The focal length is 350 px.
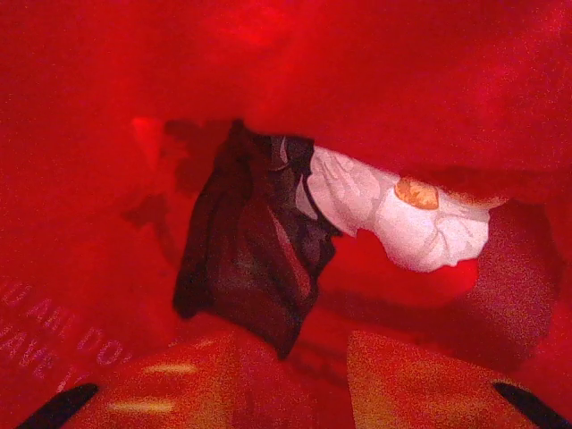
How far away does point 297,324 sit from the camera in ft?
0.465

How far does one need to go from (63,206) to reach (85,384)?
10.4 centimetres

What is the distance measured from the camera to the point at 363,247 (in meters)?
0.167

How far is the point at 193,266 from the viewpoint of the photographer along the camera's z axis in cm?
14.4

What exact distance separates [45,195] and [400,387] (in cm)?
14.9

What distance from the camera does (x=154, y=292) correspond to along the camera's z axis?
0.450 ft

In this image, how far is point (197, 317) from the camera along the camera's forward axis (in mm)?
135

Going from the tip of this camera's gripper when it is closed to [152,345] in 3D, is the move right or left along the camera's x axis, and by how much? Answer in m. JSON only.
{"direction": "left", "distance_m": 0.051}

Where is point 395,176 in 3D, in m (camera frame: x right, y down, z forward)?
(0.060, -0.023, 0.194)

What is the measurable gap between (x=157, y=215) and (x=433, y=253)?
0.132m

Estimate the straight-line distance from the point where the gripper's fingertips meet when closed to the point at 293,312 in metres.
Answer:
0.051

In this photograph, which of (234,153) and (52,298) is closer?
(52,298)

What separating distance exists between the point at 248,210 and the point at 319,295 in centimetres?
5.0

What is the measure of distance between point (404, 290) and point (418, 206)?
0.051 metres

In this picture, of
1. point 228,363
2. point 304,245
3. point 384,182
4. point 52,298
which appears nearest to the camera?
point 228,363

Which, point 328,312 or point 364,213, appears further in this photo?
point 364,213

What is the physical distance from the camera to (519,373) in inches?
5.88

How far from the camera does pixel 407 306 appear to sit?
15.6 centimetres

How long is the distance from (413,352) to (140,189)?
5.19 inches

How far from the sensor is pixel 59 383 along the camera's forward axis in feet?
0.377

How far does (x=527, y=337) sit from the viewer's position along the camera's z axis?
15.9 cm

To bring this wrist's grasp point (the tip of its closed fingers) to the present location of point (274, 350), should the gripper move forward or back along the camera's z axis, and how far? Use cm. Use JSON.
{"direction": "forward", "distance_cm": 4.2}

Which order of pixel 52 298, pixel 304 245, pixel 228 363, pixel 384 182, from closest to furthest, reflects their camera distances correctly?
pixel 228 363
pixel 52 298
pixel 304 245
pixel 384 182

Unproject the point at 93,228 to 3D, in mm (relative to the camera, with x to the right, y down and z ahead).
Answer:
(-81, 4, 145)

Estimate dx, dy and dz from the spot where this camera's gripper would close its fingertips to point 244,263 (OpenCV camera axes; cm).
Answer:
(-2.0, -1.5, 5.5)

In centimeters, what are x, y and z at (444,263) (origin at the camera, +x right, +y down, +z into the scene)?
(7.8, 2.2, 17.2)

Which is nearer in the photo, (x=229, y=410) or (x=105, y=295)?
(x=229, y=410)
